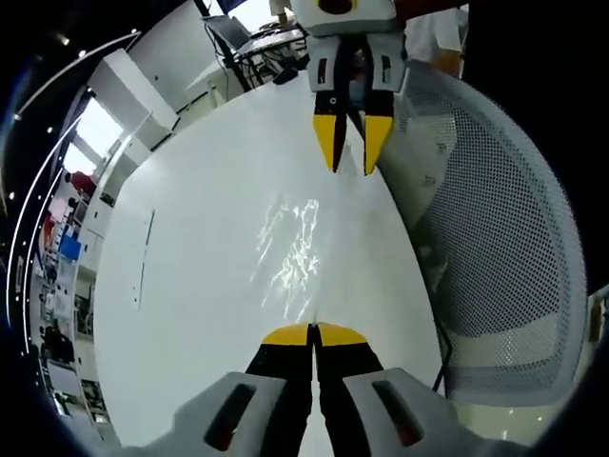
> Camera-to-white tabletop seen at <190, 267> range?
Maybe 13 in.
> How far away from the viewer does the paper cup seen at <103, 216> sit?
I don't see a paper cup.
